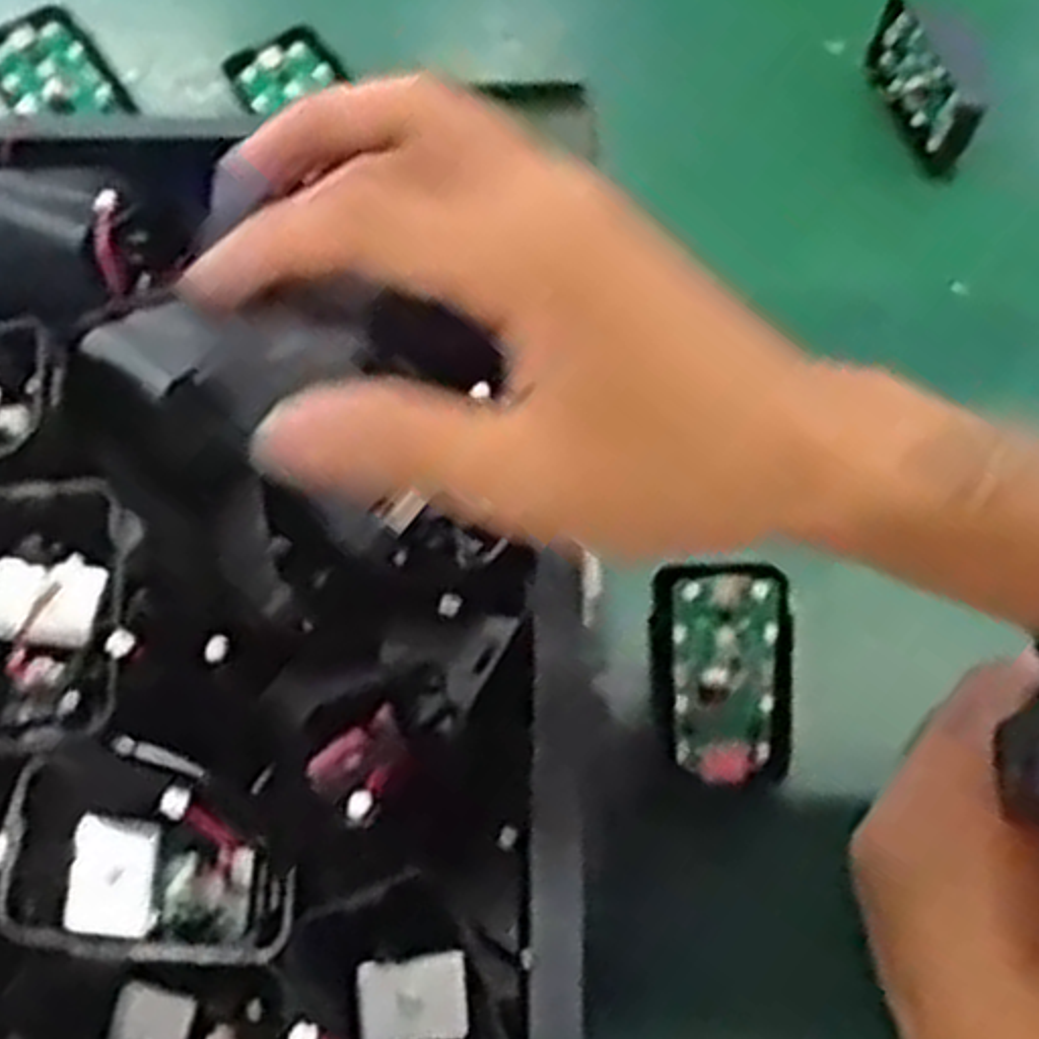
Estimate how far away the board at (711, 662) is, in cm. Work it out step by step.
Endpoints: (720, 564), (720, 790)
Actual span ≈ 7.0 cm
Span in pixels = 790 − 564 = 226 px
Focal length ≈ 1530 px
Distance = focal length × actual span / span in pixels = 1530 × 7.0 / 226 = 47.4 cm
